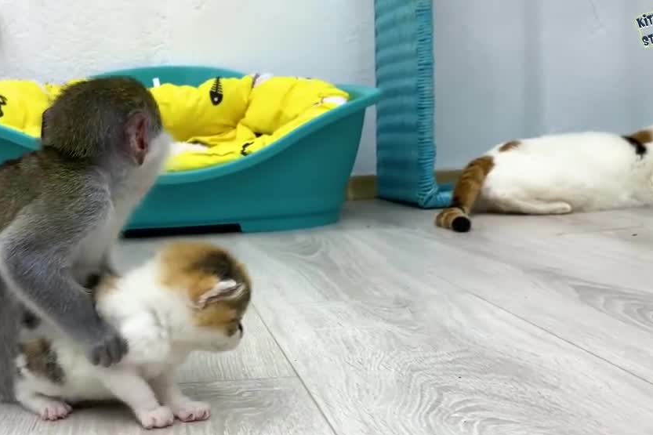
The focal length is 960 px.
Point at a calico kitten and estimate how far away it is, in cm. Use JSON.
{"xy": [150, 332], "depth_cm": 58.7}
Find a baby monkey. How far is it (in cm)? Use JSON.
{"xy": [53, 228], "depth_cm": 60.0}
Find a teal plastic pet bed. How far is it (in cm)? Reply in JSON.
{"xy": [234, 184], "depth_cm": 133.9}
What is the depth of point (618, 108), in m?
1.693
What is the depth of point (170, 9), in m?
1.617
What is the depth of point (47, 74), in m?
1.628
